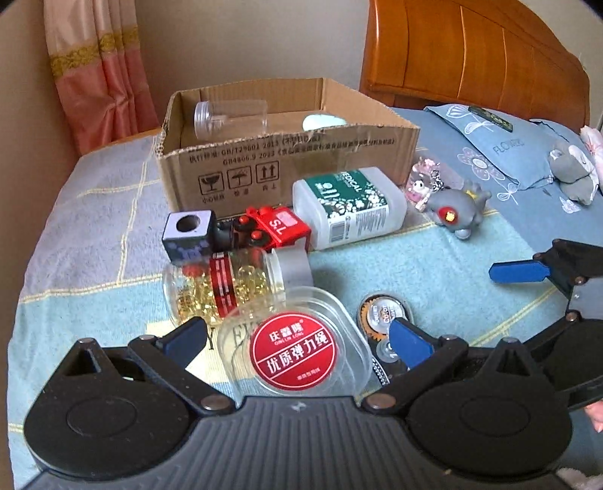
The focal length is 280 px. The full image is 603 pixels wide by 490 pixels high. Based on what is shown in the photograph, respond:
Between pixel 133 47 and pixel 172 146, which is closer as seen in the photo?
pixel 172 146

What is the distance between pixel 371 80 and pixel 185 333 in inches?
35.19

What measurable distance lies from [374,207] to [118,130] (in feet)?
2.169

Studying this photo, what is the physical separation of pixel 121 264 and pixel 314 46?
942mm

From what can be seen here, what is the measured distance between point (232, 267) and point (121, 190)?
0.229 metres

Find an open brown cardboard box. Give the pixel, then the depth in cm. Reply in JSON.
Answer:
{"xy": [286, 166], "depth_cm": 23.5}

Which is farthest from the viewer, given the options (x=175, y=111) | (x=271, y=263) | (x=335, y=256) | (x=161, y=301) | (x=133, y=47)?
(x=133, y=47)

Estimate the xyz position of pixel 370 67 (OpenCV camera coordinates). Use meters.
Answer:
(0.224, -0.580, 0.720)

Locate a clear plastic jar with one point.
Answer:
[230, 114]

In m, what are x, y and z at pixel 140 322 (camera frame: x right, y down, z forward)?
(-0.119, 0.052, 0.182)

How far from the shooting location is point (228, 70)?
78.2cm

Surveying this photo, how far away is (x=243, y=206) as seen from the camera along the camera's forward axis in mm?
249

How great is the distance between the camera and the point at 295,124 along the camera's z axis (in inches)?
15.44

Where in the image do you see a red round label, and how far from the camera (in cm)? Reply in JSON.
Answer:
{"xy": [292, 348], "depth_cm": 13.5}

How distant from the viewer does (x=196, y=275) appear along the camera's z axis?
160 millimetres

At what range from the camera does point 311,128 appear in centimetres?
32.6

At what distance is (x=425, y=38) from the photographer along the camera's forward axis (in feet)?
2.110

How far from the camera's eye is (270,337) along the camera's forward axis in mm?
138

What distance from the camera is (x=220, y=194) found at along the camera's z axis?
0.231 m

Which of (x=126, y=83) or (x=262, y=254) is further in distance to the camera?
(x=126, y=83)
